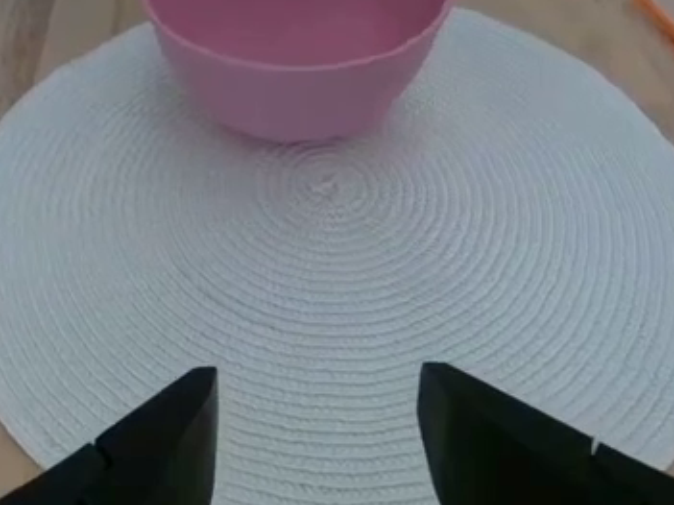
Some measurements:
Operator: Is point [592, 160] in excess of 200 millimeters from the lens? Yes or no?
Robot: Yes.
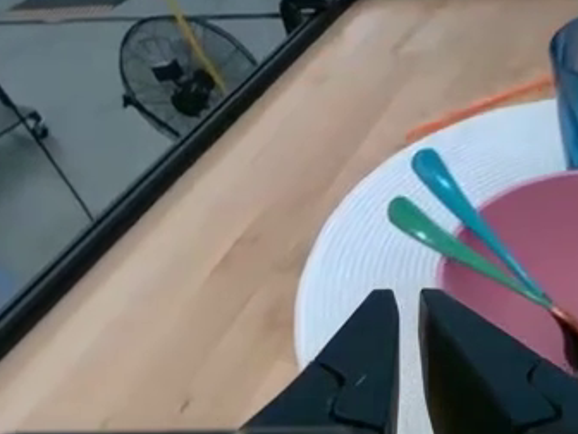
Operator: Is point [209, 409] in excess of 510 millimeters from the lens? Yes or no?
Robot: No.
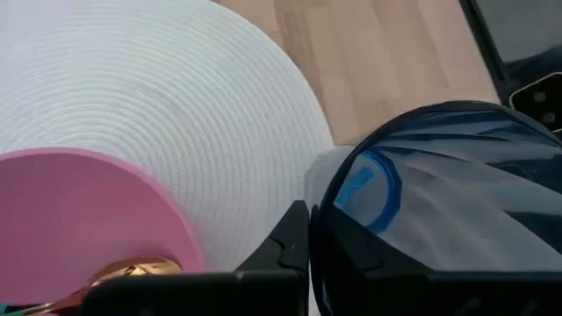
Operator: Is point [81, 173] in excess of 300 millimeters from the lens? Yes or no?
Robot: No.
